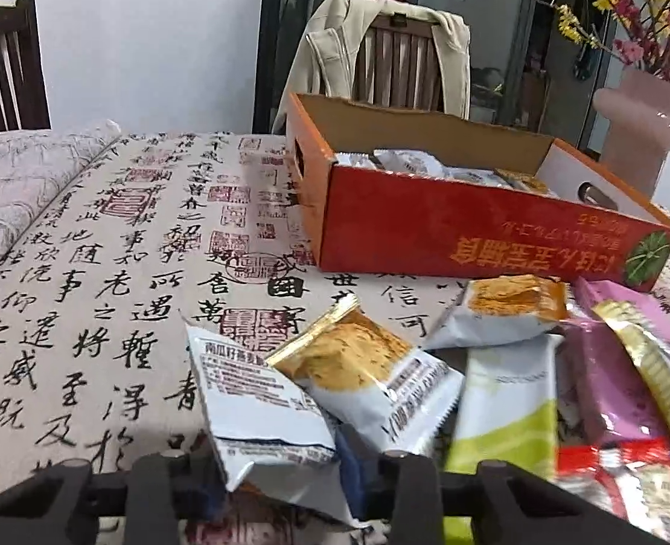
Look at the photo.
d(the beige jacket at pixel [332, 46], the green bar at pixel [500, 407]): 1061mm
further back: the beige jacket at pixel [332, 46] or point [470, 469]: the beige jacket at pixel [332, 46]
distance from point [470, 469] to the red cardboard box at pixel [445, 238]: 163mm
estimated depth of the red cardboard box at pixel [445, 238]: 282mm
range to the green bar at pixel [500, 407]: 177mm
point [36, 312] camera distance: 208mm
